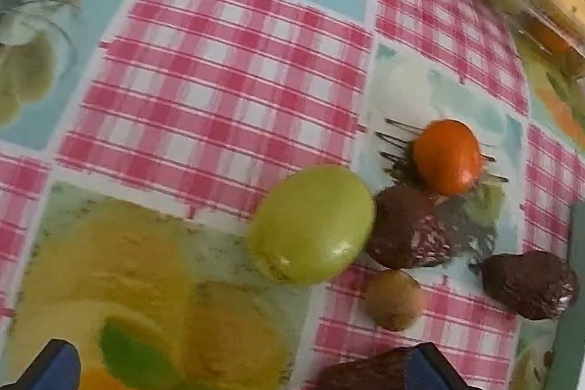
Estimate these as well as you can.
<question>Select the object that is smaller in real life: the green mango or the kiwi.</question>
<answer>the kiwi</answer>
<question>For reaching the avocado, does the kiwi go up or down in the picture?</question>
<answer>down</answer>
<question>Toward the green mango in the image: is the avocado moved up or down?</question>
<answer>up</answer>
